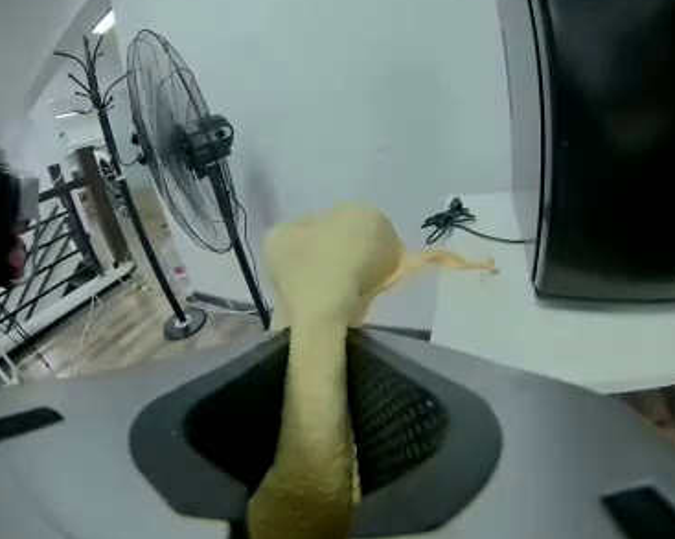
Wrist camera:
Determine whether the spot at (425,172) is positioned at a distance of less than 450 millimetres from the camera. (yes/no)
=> no
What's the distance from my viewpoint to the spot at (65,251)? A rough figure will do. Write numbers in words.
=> two thousand two hundred forty-one millimetres
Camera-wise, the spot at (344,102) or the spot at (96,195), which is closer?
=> the spot at (344,102)
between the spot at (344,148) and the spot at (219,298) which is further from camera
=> the spot at (219,298)
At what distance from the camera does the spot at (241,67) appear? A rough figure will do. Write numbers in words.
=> eight hundred fifty-five millimetres
